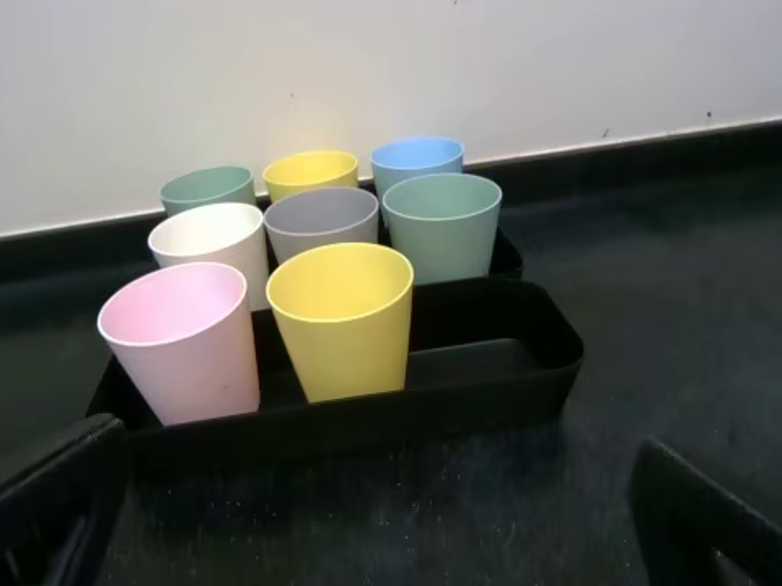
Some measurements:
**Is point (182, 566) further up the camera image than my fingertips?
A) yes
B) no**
B

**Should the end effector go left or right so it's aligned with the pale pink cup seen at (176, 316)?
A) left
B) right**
A

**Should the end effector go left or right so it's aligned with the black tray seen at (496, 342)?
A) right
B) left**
A

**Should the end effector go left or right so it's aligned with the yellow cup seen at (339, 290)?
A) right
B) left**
B

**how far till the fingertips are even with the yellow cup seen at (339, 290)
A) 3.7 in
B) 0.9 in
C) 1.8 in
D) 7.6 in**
D

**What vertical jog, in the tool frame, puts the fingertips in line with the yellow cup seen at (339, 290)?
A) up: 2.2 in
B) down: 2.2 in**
B

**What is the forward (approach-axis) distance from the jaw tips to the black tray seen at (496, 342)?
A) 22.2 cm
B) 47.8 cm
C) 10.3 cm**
A

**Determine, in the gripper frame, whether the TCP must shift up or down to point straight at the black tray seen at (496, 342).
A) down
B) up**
A

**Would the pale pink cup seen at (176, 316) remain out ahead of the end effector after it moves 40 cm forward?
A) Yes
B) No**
B

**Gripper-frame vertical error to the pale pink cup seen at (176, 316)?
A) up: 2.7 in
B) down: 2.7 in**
B

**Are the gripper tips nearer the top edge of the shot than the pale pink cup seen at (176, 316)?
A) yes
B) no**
B

